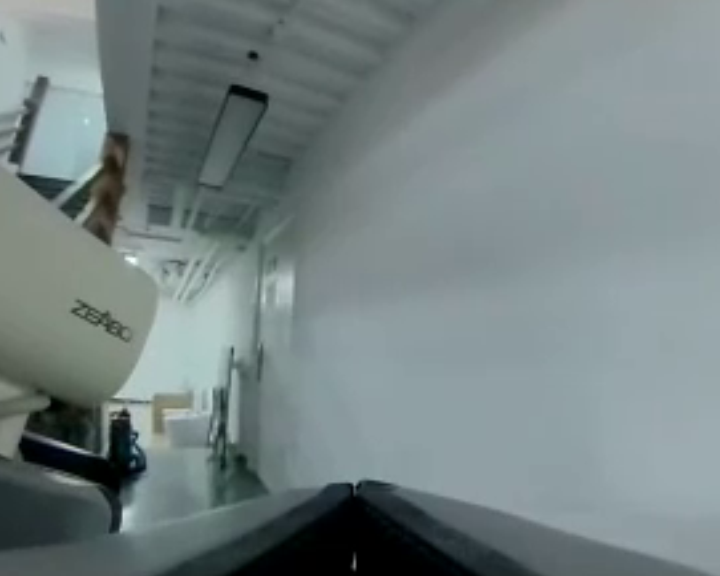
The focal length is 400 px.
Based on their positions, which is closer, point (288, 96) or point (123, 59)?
point (123, 59)

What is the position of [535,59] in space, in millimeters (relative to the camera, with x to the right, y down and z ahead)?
(532, -692, 1052)

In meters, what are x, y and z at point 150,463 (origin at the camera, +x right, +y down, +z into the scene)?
(-1.943, 1.634, 3.317)

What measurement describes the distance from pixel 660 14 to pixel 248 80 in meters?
2.057

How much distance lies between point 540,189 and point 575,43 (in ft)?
1.421

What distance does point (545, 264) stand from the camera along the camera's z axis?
0.994 metres

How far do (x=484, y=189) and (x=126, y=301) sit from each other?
1.218m

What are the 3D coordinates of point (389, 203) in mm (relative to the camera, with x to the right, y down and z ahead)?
(130, -377, 1742)

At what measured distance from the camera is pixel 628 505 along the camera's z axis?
0.708m

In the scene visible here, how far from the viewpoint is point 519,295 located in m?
1.066

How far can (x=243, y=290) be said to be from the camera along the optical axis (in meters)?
3.933

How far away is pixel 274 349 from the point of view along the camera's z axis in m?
2.968

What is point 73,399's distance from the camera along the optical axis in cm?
14.4

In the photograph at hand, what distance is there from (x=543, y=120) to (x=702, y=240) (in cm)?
56.5

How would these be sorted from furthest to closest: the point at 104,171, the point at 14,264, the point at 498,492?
1. the point at 104,171
2. the point at 498,492
3. the point at 14,264

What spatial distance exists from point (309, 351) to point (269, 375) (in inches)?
32.78

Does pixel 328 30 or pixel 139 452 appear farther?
pixel 139 452

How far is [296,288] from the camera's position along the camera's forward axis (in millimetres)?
2694

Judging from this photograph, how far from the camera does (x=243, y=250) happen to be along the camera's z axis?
4.201m

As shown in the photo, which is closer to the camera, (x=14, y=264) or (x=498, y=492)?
(x=14, y=264)

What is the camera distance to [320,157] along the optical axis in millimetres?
2574

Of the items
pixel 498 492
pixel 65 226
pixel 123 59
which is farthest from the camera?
pixel 123 59

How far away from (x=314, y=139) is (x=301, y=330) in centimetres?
135.2
